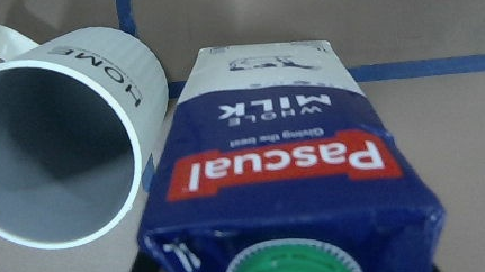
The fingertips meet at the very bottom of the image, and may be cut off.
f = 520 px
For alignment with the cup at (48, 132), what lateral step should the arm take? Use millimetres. left 117mm
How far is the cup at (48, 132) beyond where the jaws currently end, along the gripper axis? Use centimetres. 13.1cm
